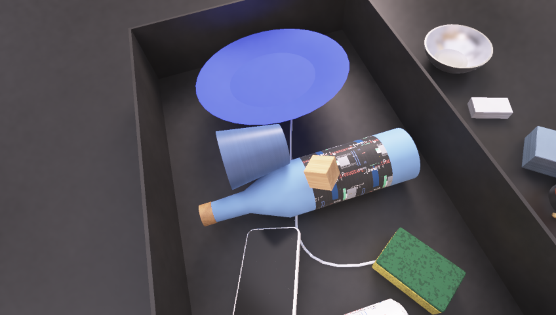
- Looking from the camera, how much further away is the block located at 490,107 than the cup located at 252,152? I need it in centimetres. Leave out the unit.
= 14.0
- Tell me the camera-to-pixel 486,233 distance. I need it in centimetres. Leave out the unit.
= 40.8
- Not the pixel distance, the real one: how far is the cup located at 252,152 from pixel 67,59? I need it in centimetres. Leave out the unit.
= 57.0
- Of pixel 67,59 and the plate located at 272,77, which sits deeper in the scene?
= pixel 67,59
